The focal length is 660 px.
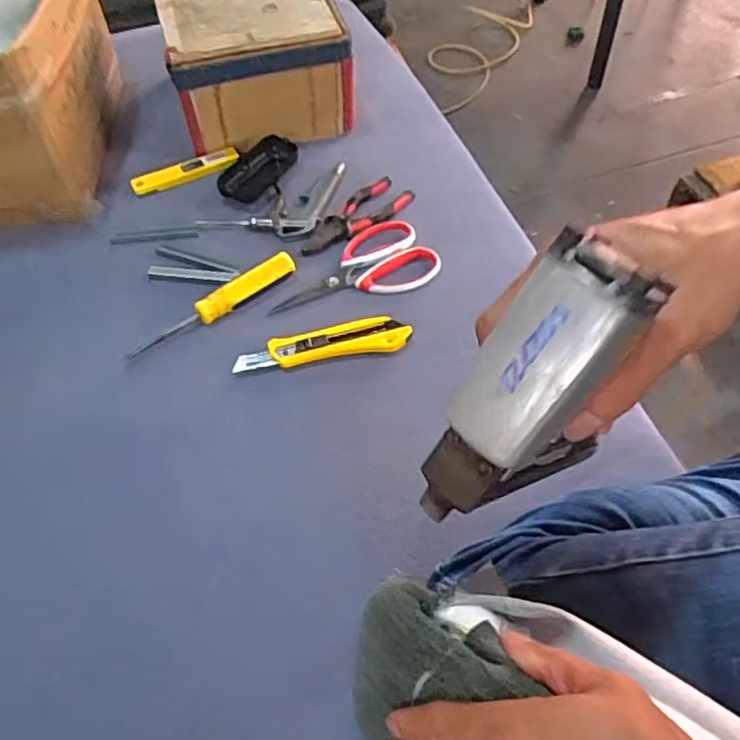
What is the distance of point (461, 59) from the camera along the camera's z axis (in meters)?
2.402

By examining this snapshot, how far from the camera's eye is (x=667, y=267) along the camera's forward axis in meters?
0.274

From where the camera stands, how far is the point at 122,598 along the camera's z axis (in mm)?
511

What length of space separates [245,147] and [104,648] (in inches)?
24.21

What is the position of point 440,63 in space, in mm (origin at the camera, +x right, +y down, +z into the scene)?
(251, -1090, 2389)

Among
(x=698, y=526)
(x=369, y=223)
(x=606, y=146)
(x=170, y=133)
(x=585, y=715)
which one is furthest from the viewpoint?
(x=606, y=146)

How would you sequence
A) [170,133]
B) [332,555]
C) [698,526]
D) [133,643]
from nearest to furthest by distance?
[698,526] < [133,643] < [332,555] < [170,133]

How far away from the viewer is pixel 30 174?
0.732 m

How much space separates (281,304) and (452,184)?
27.7 cm

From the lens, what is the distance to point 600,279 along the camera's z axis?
0.234 metres

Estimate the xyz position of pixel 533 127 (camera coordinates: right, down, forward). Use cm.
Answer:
(53.9, -79.8, 221.0)

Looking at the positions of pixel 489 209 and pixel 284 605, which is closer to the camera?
pixel 284 605

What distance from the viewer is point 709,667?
14.34 inches

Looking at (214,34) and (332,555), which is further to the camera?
(214,34)

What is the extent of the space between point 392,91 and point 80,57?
0.408m

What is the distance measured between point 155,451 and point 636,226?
1.463ft

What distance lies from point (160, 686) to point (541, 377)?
38.6 cm

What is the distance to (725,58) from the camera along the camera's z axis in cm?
239.3

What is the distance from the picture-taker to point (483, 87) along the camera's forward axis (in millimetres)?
2327

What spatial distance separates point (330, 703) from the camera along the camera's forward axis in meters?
0.473

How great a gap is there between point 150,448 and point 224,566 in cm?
12.7

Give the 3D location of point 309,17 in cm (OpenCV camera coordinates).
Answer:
(-7.2, -42.2, 80.4)

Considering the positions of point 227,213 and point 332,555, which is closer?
point 332,555
